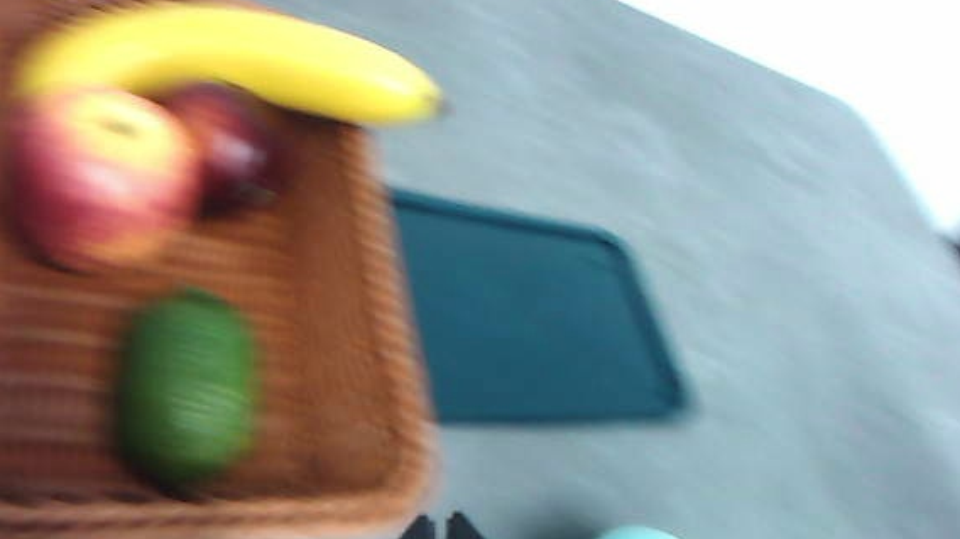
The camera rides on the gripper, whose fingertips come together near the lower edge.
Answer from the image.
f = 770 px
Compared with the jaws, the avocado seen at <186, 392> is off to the left.
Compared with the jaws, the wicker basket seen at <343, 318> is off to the left.
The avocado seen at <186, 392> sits 0.289 meters from the camera.
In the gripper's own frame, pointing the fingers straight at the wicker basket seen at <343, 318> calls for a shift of 0.047 meters to the left and 0.040 meters down.
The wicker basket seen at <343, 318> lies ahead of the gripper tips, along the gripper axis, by 0.238 meters.
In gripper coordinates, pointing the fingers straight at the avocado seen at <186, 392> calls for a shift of 0.097 meters to the left and 0.045 meters down.
